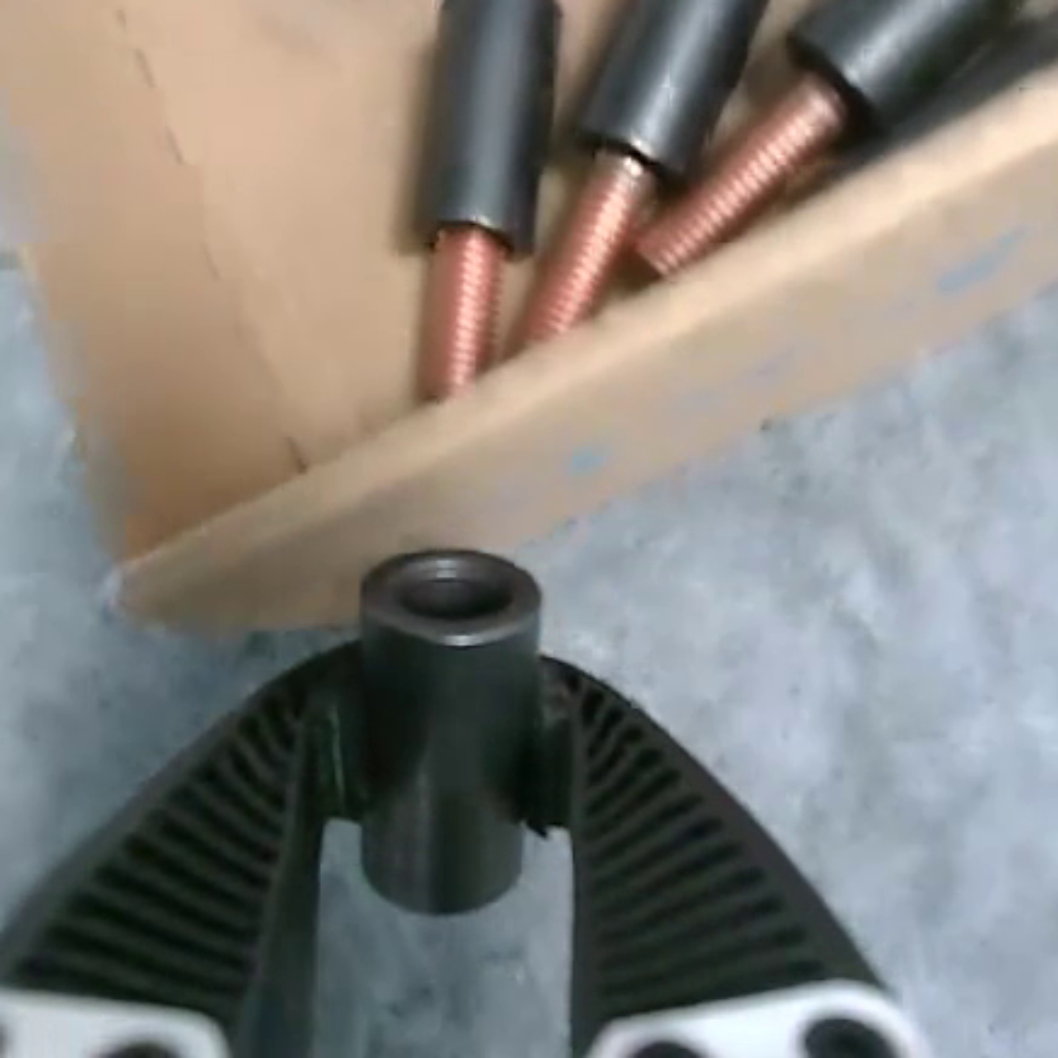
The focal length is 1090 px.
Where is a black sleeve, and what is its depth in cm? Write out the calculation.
Position in the image: (440, 719)
Endpoints: (453, 552), (453, 913)
Span in pixels = 913 - 552 = 361 px
Actual span ≈ 3.9 cm
Distance = focal length · actual span / span in pixels = 1090 · 3.9 / 361 = 11.8 cm
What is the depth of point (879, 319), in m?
0.115
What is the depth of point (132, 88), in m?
0.178
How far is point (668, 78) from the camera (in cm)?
14.1
